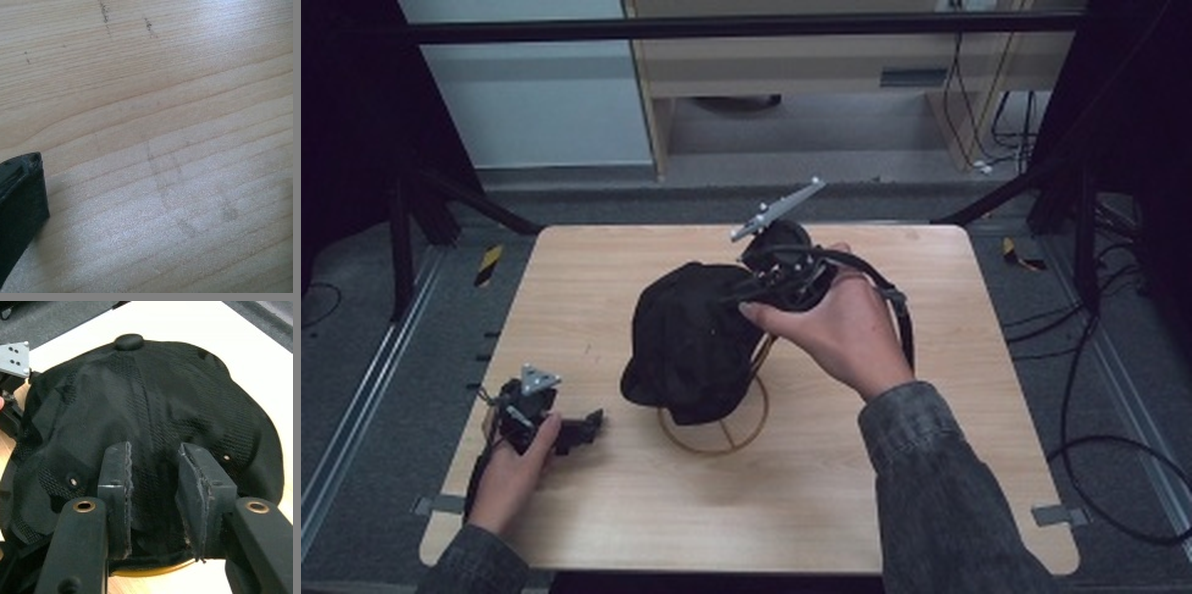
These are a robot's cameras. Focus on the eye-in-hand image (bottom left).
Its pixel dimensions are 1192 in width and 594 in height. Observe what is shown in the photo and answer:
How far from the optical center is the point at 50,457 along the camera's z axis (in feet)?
0.407

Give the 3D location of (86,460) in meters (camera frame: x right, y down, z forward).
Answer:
(-0.027, 0.006, 0.116)

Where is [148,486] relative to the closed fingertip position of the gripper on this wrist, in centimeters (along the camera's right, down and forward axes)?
(-0.2, 1.1, 0.5)

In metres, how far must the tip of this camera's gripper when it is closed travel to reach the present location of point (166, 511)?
0.026

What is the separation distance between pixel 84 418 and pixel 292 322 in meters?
1.585

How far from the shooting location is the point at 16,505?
13.8 cm

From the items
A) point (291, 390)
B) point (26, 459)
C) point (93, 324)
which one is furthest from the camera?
point (93, 324)

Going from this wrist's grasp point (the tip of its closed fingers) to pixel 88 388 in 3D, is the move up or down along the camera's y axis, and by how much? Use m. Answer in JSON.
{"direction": "up", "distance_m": 0.034}

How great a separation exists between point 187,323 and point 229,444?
47.1 cm

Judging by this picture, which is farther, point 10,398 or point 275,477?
point 10,398

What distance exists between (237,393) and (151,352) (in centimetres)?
5.0

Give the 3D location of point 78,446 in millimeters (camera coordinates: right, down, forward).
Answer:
(-31, 0, 120)

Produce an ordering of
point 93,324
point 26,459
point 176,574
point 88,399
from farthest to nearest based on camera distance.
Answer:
1. point 93,324
2. point 176,574
3. point 26,459
4. point 88,399

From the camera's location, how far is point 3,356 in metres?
0.296

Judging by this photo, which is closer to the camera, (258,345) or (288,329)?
(258,345)

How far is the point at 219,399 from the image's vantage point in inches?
5.22

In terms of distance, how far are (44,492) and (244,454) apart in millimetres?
99

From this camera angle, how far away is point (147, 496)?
0.119 metres

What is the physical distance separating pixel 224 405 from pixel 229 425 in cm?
1.1

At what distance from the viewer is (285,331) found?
1.371m

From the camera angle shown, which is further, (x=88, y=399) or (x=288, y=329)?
(x=288, y=329)

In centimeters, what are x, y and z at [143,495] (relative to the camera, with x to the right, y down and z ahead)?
(-0.2, 2.2, 11.9)

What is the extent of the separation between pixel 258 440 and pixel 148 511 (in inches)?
2.60

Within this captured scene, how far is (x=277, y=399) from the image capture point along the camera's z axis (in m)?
0.447

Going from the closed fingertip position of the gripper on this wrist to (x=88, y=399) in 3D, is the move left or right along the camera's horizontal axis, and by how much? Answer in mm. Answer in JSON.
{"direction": "left", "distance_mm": 29}

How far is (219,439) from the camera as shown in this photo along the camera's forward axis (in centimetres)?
12.6

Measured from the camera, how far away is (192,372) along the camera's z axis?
0.135m
